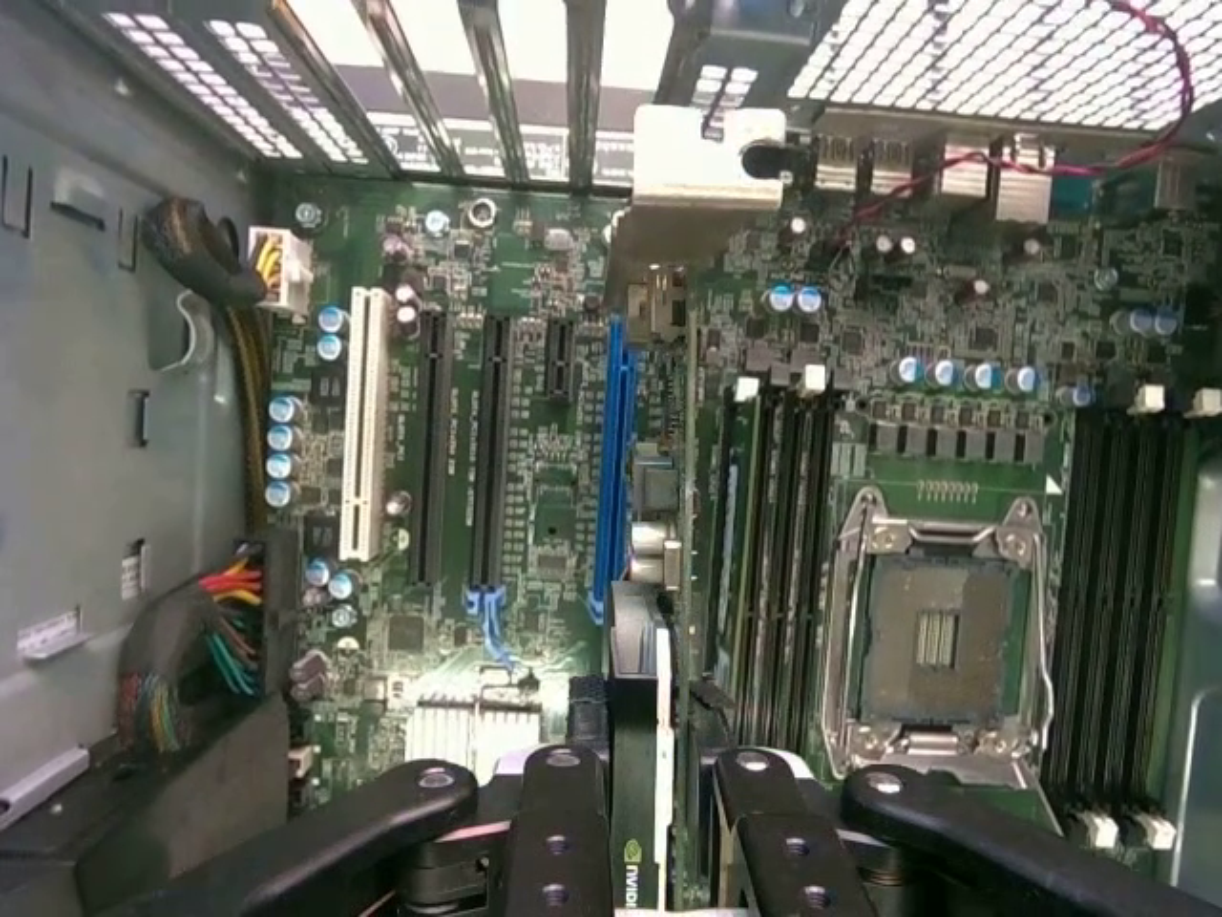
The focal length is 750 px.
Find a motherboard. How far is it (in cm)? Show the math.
Pixel: (888, 449)
Edges: (269, 494), (1187, 532)
Apparent size = √((1187 − 269)² + (532 − 494)²) = 919 px
Real size ≈ 31.5 cm
Distance = focal length × real size / apparent size = 750 × 31.5 / 919 = 25.7 cm
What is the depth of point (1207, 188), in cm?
25.2
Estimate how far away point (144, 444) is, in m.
0.192
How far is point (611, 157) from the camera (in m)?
0.218
